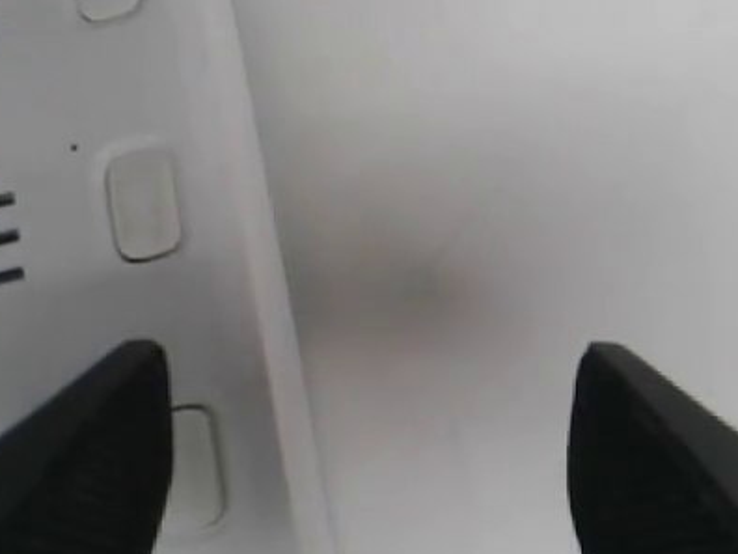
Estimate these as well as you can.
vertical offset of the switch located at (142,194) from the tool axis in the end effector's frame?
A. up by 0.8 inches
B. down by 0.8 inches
A
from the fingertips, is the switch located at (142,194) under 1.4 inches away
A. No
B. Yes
A
